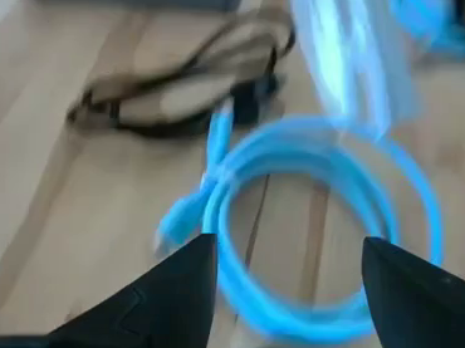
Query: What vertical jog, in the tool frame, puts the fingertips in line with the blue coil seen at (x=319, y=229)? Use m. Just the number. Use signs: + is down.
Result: 0.067
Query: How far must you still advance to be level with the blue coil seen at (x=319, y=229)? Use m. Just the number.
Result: 0.149
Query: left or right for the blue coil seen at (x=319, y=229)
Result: right
